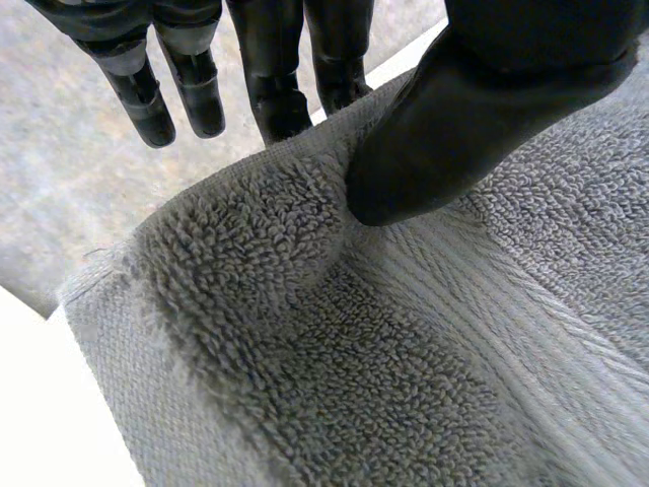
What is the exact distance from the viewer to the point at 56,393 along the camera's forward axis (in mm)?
384

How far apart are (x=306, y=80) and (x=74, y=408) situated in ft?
1.783

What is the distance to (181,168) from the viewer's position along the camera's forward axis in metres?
0.608

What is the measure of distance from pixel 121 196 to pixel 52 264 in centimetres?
13.8

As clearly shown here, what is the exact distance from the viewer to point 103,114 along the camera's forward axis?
1.774ft

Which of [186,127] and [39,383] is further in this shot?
[186,127]

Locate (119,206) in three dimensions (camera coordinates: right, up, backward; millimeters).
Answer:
(-305, 60, -586)

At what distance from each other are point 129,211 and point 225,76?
0.248 meters

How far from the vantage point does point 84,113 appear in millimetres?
531

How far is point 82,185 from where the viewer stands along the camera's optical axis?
0.557 m

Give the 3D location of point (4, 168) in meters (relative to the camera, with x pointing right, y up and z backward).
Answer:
(-0.417, 0.101, -0.512)

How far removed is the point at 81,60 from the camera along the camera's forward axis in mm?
511

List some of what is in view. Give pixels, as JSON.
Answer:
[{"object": "towel", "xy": [335, 355]}]

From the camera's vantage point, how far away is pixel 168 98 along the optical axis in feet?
1.860

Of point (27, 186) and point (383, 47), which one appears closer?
point (27, 186)

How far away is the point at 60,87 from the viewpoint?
510 millimetres
